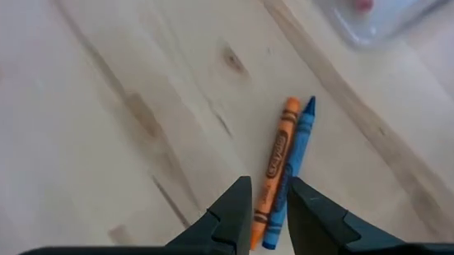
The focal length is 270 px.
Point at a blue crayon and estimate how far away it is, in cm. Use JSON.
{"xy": [302, 132], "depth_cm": 15.7}
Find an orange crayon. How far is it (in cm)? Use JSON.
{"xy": [289, 114], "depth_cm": 15.7}
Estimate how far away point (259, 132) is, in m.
0.165
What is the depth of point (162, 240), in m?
0.166
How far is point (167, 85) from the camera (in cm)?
17.0
